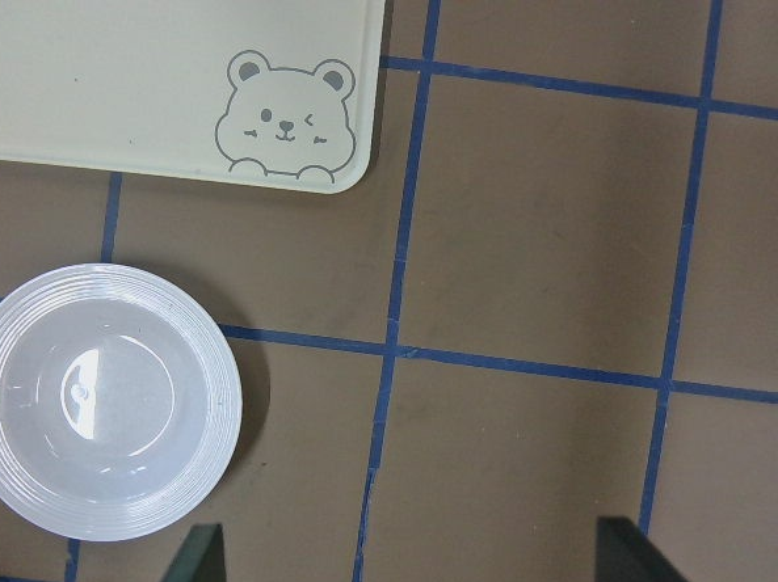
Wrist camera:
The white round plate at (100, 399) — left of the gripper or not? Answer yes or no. Yes.
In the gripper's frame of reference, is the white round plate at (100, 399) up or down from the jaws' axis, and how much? Down 50 mm.
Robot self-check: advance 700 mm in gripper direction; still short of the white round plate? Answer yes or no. No.
